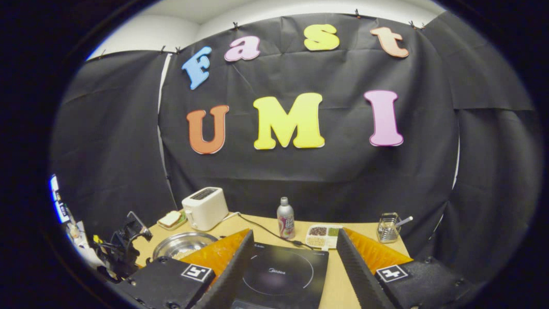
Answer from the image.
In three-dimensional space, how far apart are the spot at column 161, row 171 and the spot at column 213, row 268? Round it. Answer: 123 cm
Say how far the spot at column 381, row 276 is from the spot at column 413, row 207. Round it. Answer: 87 cm
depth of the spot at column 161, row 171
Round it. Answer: 101 cm
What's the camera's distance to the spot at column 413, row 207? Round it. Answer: 59 cm
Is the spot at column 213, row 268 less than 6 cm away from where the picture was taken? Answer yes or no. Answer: No
